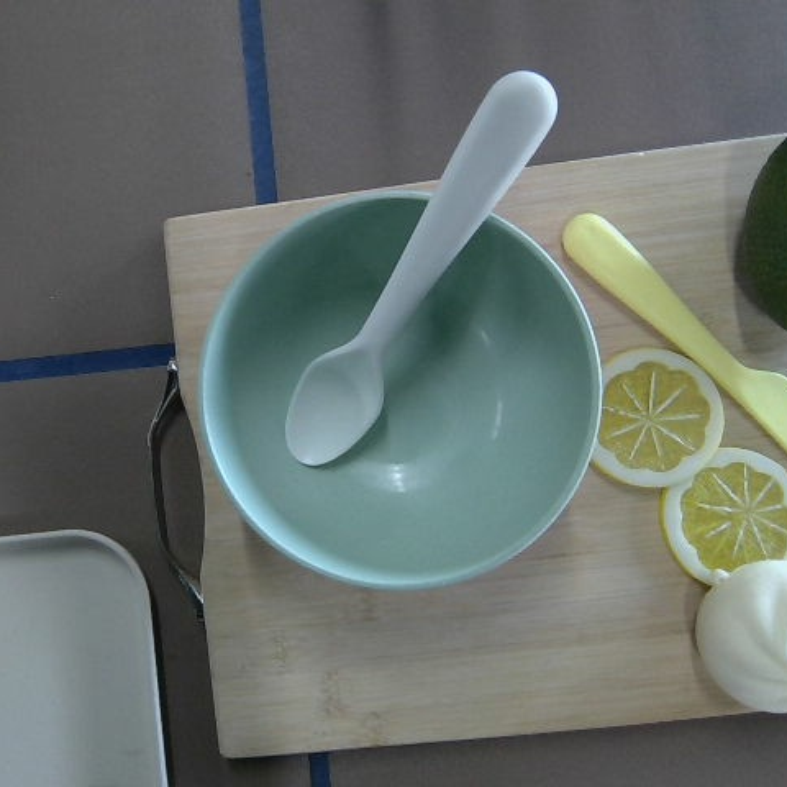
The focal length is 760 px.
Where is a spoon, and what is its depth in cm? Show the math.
Pixel: (338, 397)
Edge pixels: (300, 461), (532, 73)
Apparent size = sqrt((532 - 300)**2 + (461 - 73)**2) = 452 px
Real size ~ 16.1 cm
Depth = focal length * real size / apparent size = 760 * 16.1 / 452 = 27.1 cm
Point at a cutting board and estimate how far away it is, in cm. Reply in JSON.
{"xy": [571, 638], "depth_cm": 32.0}
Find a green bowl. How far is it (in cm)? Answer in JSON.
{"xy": [473, 458], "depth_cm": 29.3}
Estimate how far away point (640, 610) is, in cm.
31.9
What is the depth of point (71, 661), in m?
0.350
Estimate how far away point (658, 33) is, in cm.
34.4
